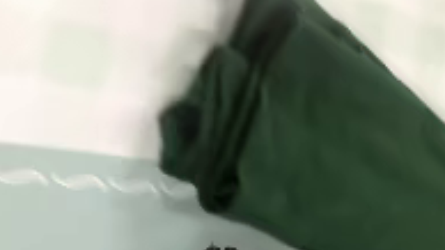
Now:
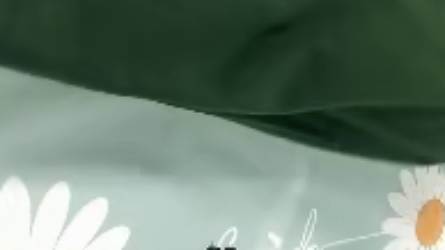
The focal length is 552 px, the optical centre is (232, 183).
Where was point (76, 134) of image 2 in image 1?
[185, 242]
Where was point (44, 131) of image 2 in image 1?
[165, 239]
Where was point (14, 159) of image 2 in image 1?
out of view
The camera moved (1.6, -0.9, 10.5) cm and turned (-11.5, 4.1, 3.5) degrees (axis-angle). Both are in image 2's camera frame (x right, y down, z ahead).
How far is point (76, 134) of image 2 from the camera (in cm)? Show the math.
Match in image 1: (185, 242)
Lens distortion: small
With the camera's turn undone = (185, 242) rotated by (11.5, -4.1, -3.5) degrees = (145, 135)
Parallax in x = 145 - 76 = 69 px
Pixels from centre = 145 - 232 = -87 px
Depth = (focal length × move right - pixels from centre × move ahead) / parallax = (552 × 1.6 - (-87) × 10.5) / 69 = (883.2 - (-913.5)) / 69 = 1796.7 / 69 = 26.0 cm
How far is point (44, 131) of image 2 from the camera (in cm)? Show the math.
Match in image 1: (165, 239)
Lens distortion: small
With the camera's turn undone = (165, 239) rotated by (11.5, -4.1, -3.5) degrees = (125, 133)
Parallax in x = 125 - 44 = 81 px
Pixels from centre = 125 - 232 = -107 px
Depth = (focal length × move right - pixels from centre × move ahead) / parallax = (552 × 1.6 - (-107) × 10.5) / 81 = (883.2 - (-1123.5)) / 81 = 2006.7 / 81 = 24.8 cm
